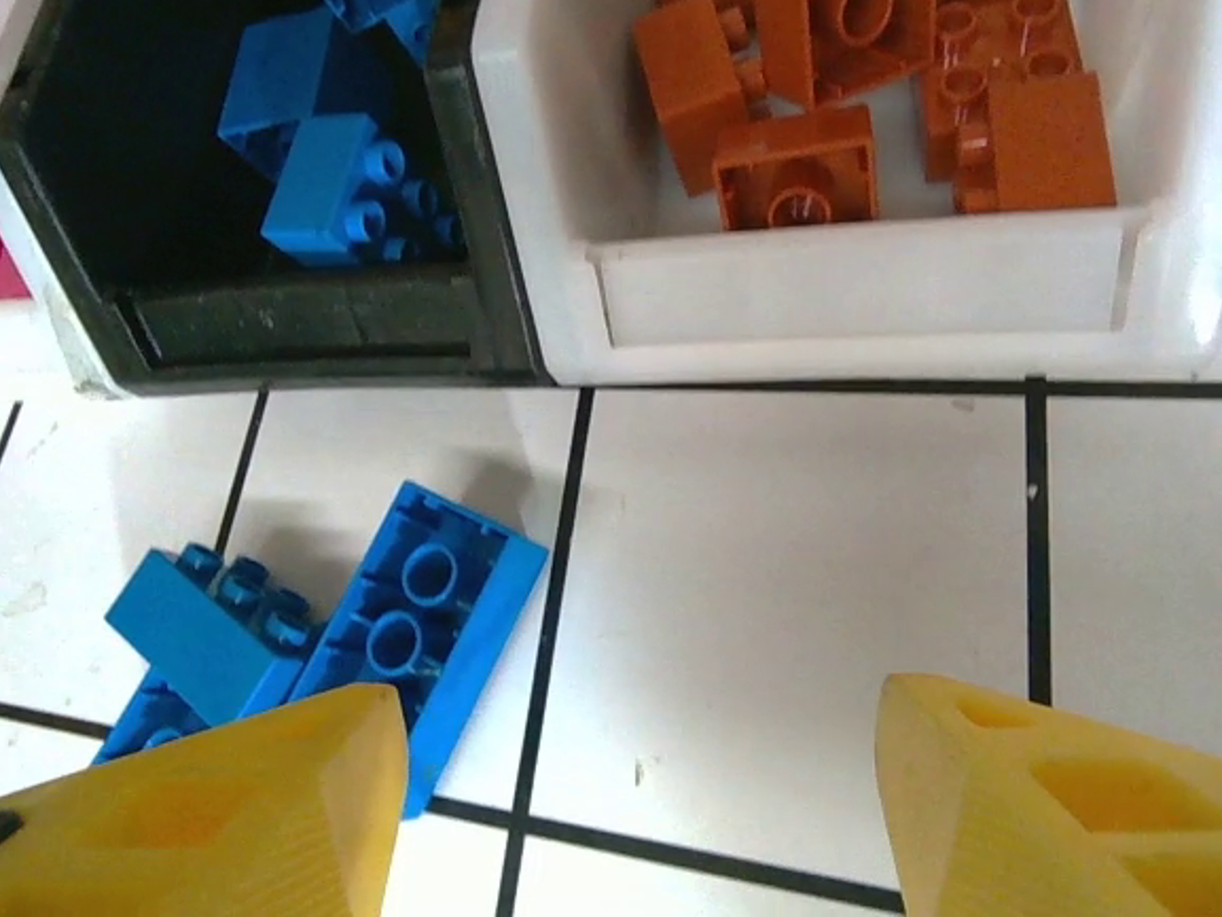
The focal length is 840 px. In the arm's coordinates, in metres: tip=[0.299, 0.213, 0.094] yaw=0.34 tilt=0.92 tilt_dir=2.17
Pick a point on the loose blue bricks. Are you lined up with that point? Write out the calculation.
Loose blue bricks: at (333, 642)
Where the gripper would land if lowered straight down: (768, 750)
Error right in the image ≈ -0.088 m
Error up in the image ≈ 0.023 m
Image right, in the arm's axes = (cos(yaw), sin(yaw)) = (cos(0.34), sin(0.34)) = (0.943, 0.333)
Image up, in the arm's axes = (-sin(yaw), cos(yaw)) = (-0.333, 0.943)
Move = error right × image right + error up × image up = -0.088 × (0.943, 0.333) + 0.023 × (-0.333, 0.943) = (-0.091, -0.008) m
Goal = tip + move = (0.299, 0.213) + (-0.091, -0.008) = (0.208, 0.205) m
Length of the move = √((-0.091)² + (-0.008)²) = 0.091 m
Lined up (within 0.02 m)? 0.091 ≥ 0.02, so no
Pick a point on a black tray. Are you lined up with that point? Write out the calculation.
Black tray: at (259, 325)
Where the gripper would land if lowered straight down: (768, 750)
Error right in the image ≈ -0.103 m
Error up in the image ≈ 0.093 m
Image right, in the arm's axes = (cos(yaw), sin(yaw)) = (cos(0.34), sin(0.34)) = (0.943, 0.333)
Image up, in the arm's axes = (-sin(yaw), cos(yaw)) = (-0.333, 0.943)
Move = error right × image right + error up × image up = -0.103 × (0.943, 0.333) + 0.093 × (-0.333, 0.943) = (-0.128, 0.053) m
Goal = tip + move = (0.299, 0.213) + (-0.128, 0.053) = (0.171, 0.266) m
Length of the move = √((-0.128)² + 0.053²) = 0.139 m
Lined up (within 0.02 m)? 0.139 ≥ 0.02, so no
